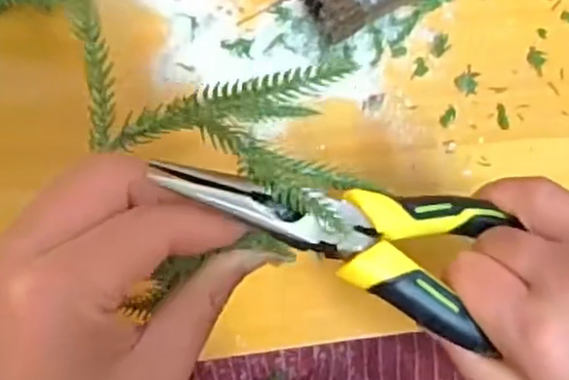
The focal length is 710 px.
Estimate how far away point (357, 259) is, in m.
0.224
